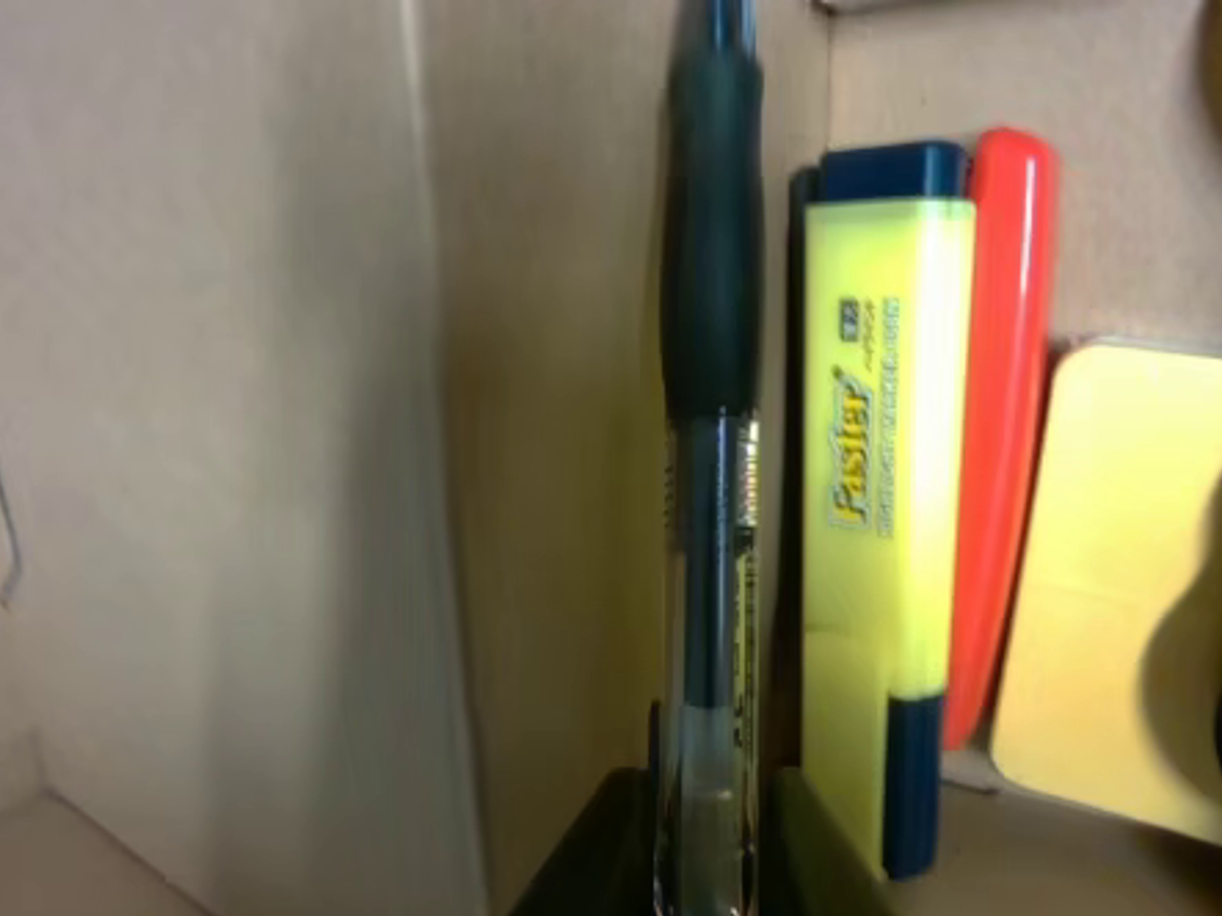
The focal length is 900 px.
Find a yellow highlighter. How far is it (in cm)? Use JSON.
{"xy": [889, 246], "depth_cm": 12.4}
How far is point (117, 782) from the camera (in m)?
0.16
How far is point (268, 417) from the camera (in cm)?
10.4
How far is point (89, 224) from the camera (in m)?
0.11
